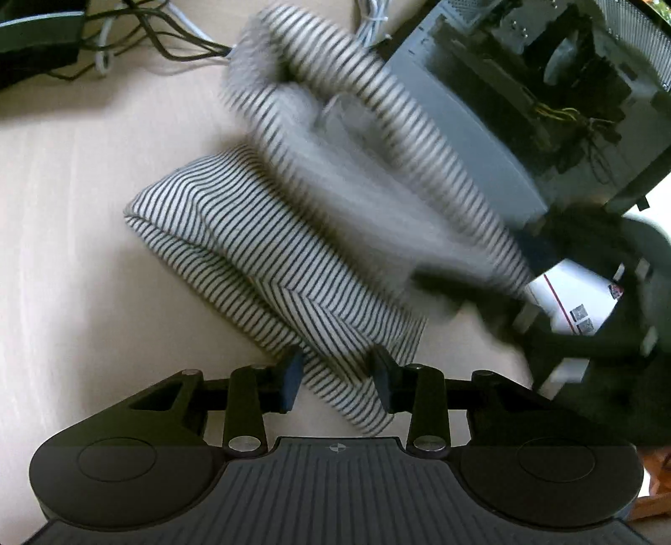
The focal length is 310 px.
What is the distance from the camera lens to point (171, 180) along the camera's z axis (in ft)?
0.481

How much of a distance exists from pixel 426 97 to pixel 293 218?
0.304m

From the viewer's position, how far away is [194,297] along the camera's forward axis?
0.156m

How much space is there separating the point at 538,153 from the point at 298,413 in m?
0.345

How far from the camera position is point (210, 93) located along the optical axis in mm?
262

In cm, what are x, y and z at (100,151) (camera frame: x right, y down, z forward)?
(-16.7, -8.7, 15.9)

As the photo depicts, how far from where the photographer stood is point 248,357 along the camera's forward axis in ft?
0.515

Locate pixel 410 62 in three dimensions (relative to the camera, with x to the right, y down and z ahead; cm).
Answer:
(9.5, -29.0, 34.8)

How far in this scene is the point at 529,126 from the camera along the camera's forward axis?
0.282 metres

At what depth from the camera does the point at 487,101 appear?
31.0 centimetres

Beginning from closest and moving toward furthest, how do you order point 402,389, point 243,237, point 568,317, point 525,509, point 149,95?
point 525,509
point 402,389
point 243,237
point 149,95
point 568,317

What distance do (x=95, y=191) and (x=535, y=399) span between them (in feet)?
0.774

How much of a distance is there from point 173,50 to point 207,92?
0.090 meters

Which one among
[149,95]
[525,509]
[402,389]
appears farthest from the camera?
[149,95]

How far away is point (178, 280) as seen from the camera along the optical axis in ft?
0.509

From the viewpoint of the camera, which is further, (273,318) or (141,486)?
(273,318)

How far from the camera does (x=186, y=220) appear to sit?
14.8cm

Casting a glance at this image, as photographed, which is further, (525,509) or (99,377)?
(99,377)

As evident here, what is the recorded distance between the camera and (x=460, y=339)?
0.896ft

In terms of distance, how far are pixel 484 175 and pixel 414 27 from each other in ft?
0.780

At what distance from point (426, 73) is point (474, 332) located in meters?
0.328

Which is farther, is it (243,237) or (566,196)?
(566,196)

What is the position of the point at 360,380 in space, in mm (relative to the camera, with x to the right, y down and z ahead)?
(11, 55, 162)
